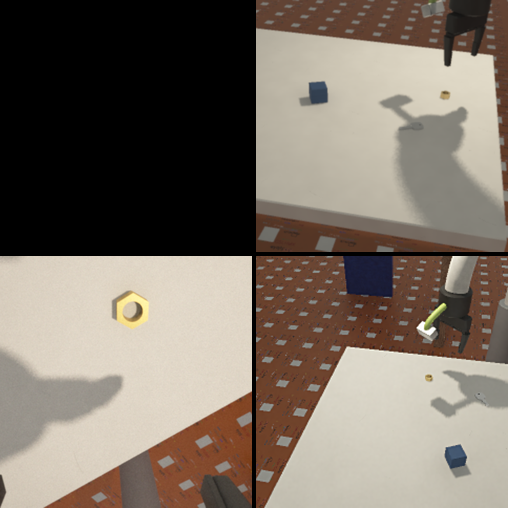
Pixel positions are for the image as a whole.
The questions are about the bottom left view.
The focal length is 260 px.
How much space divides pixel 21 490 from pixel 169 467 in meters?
1.324

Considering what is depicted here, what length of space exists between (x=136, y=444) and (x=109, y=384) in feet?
0.211

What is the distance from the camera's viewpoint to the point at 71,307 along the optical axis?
0.167 m

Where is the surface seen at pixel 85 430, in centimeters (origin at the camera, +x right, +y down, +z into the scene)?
(-3.3, 4.0, 21.4)

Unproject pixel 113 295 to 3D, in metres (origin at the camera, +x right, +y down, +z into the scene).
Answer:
(-0.008, -0.055, 0.166)

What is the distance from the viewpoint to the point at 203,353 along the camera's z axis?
0.191 m

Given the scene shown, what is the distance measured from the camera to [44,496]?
0.248m

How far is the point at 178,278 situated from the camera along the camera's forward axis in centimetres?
16.5

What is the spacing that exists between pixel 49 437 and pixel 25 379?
56 millimetres

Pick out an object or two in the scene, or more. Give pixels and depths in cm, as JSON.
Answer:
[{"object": "nut", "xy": [136, 319], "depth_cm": 16.8}]

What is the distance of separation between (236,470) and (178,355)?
153.3 centimetres

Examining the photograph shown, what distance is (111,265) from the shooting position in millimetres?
157

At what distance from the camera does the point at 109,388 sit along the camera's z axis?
0.197 metres

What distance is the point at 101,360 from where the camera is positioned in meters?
0.186

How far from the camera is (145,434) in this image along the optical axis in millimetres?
221
